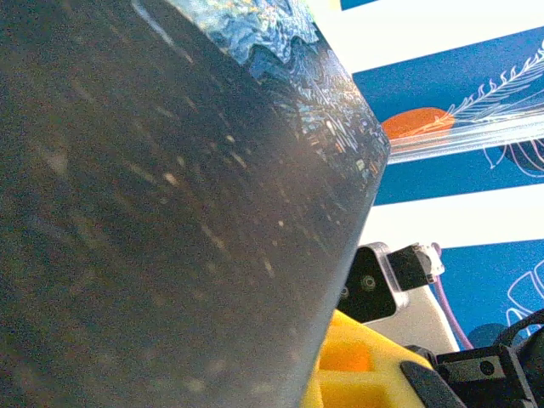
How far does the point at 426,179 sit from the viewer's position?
76.4cm

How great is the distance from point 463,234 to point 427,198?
0.107 m

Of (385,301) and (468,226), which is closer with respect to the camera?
(385,301)

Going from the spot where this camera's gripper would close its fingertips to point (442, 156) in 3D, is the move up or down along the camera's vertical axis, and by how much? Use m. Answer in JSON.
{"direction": "up", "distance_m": 0.141}

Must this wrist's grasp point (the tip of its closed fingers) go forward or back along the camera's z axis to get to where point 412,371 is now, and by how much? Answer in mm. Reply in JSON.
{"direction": "back", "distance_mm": 33}

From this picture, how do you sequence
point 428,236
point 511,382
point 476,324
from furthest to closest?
1. point 428,236
2. point 476,324
3. point 511,382

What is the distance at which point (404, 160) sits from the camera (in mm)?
778

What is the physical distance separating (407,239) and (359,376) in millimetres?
755

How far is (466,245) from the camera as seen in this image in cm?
70.7

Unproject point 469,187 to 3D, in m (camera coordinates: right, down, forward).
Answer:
(0.435, -0.035, 0.731)

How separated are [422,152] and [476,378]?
66.3 cm

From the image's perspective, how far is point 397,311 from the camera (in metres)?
0.193

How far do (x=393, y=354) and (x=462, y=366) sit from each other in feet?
0.451

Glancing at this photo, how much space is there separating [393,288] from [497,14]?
0.465 m

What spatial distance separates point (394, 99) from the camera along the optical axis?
60.6 cm

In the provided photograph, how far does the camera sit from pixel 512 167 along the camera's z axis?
27.92 inches

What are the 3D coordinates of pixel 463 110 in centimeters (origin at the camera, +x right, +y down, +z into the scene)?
(36.2, -17.7, 62.8)

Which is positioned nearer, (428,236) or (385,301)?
(385,301)

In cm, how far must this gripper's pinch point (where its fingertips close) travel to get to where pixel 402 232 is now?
73.1

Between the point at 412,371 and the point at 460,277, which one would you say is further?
the point at 460,277

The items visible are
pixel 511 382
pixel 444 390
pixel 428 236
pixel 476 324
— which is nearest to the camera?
pixel 444 390

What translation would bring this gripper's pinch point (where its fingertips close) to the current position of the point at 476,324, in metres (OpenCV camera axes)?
(0.405, 0.206, 0.566)

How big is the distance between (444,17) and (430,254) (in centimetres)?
40.5

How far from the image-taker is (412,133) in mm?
691

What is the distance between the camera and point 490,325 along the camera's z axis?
2.135 feet

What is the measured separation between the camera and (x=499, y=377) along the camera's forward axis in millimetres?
163

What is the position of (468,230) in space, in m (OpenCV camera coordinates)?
(0.421, 0.059, 0.712)
